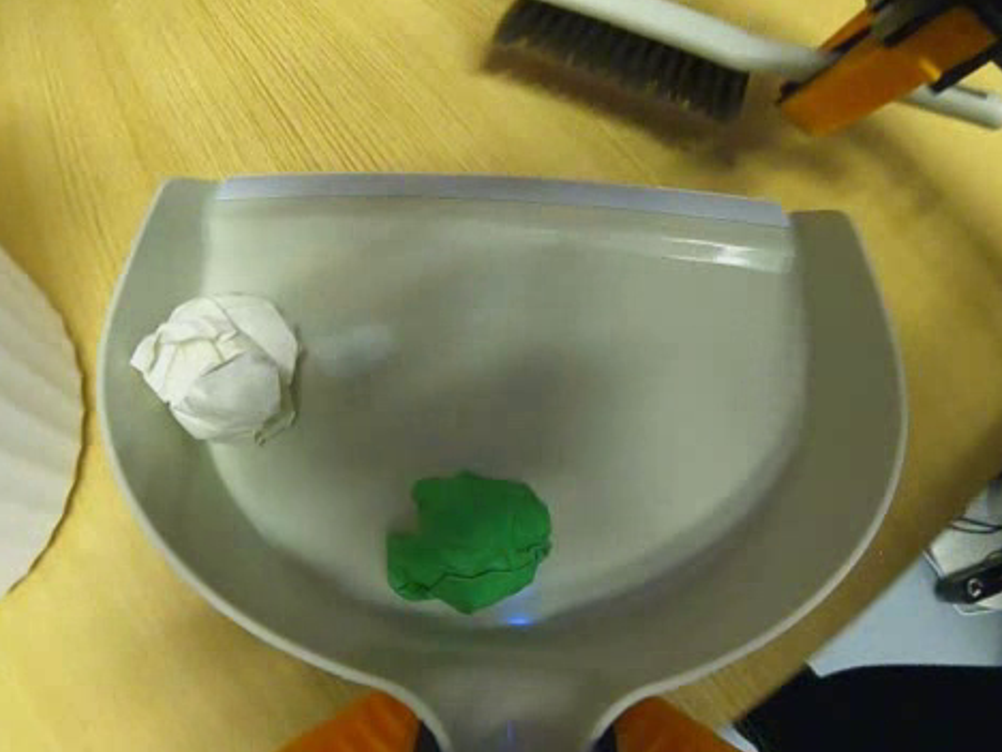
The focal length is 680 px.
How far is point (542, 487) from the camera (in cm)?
16.1
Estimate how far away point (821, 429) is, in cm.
15.6
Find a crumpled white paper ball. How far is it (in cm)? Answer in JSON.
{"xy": [223, 365], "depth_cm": 14.5}
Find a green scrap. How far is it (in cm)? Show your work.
Pixel: (469, 540)
Edge pixels: (396, 531), (550, 557)
Apparent size = sqrt((550 - 396)^2 + (557 - 531)^2) = 156 px
True size ≈ 3.6 cm
Depth = focal length * true size / apparent size = 680 * 3.6 / 156 = 15.7 cm
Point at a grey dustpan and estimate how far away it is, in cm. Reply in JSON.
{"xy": [636, 331], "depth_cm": 16.9}
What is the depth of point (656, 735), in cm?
10.8
